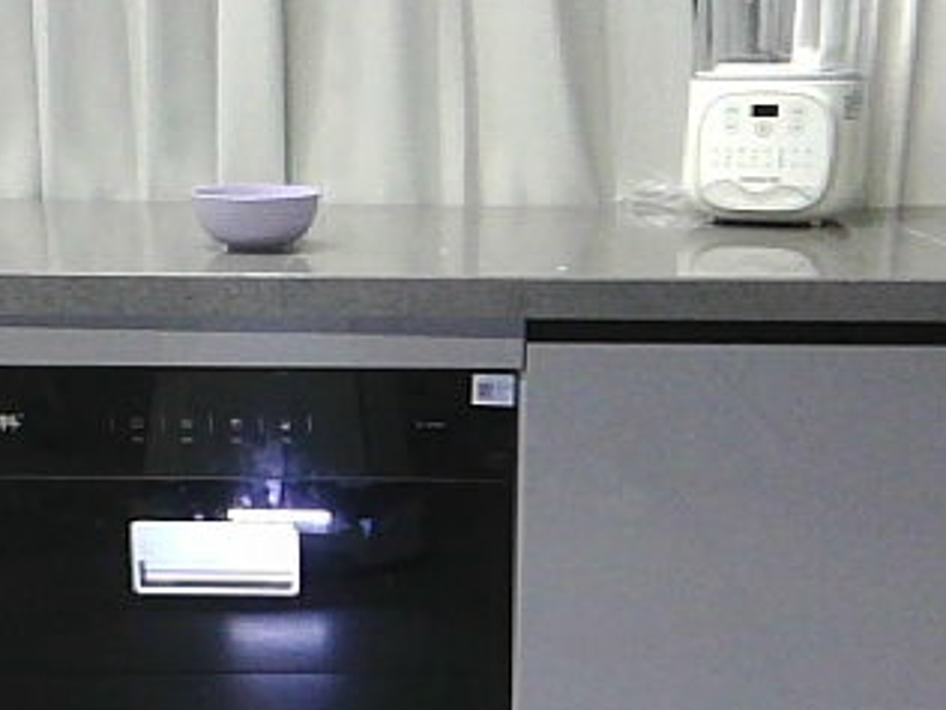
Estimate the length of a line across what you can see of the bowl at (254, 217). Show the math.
True size ≈ 11.2 cm
Edge pixels: (199, 217), (312, 217)
Apparent size = 312 − 199 = 113 px
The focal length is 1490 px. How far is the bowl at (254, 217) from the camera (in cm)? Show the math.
Distance from the camera = focal length × true size / apparent size = 1490 × 11.2 / 113 = 147.7 cm
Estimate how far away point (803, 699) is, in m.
1.496
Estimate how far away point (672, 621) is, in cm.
147.3
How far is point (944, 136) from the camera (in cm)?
192.8
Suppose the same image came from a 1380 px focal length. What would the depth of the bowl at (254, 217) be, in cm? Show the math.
Distance from the camera = focal length × true size / apparent size = 1380 × 11.2 / 113 = 136.8 cm
